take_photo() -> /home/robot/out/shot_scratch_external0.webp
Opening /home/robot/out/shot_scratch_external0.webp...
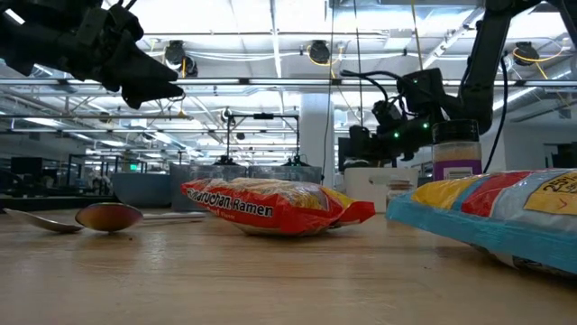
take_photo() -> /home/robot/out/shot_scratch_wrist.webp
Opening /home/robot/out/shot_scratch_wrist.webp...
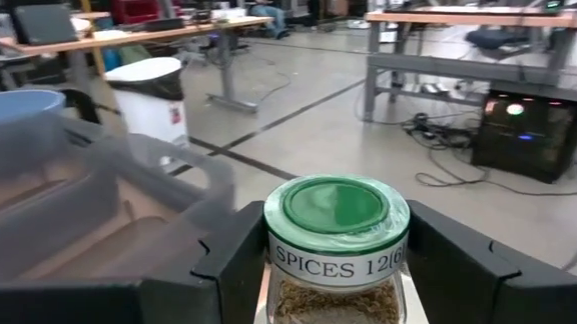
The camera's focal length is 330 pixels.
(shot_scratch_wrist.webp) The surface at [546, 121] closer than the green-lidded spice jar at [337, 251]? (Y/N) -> N
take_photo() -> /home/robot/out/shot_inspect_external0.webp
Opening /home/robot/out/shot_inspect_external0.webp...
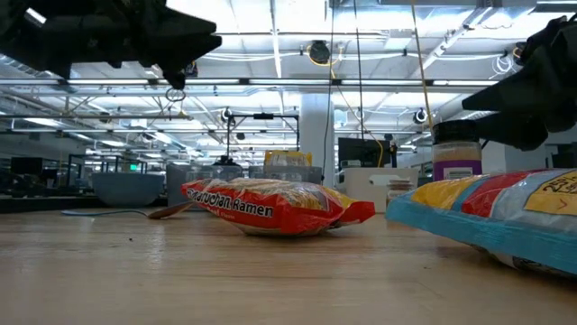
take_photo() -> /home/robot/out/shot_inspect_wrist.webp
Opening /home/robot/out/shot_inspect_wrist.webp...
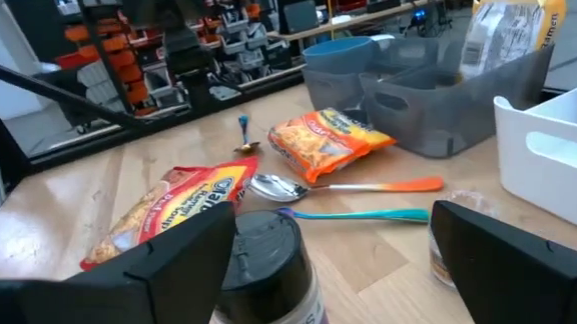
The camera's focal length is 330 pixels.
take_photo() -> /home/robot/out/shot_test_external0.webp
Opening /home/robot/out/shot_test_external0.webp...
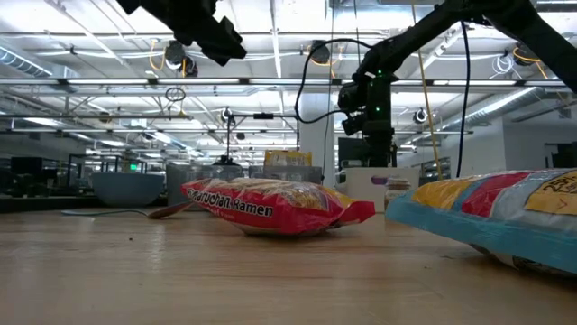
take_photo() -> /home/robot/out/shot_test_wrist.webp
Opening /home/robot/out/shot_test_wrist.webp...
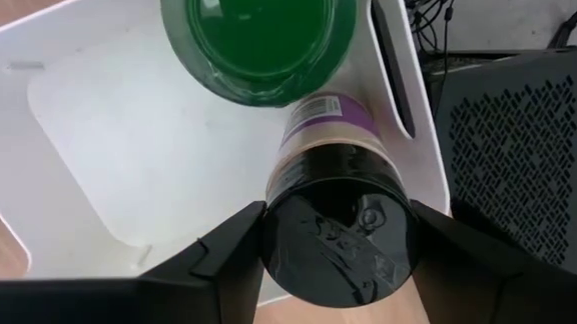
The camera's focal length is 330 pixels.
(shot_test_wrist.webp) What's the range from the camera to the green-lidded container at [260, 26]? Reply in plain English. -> I'd say 0.07 meters.
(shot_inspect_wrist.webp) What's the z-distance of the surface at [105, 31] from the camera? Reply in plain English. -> Depth: 2.30 meters.
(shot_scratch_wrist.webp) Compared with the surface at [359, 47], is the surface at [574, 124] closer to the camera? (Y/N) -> Y
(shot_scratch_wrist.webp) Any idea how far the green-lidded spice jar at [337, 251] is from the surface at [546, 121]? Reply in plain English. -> Roughly 2.14 meters in a straight line.
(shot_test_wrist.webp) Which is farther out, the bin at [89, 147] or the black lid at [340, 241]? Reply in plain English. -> The bin is more distant.
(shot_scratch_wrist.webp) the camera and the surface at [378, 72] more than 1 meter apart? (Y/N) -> Y
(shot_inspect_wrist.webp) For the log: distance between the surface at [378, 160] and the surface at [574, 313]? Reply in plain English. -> Looks like 0.32 meters.
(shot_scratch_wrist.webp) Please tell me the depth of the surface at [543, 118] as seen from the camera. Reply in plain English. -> Around 1.69 meters.
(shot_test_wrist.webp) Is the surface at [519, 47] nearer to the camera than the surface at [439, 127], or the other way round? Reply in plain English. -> I'd say the surface at [439, 127].
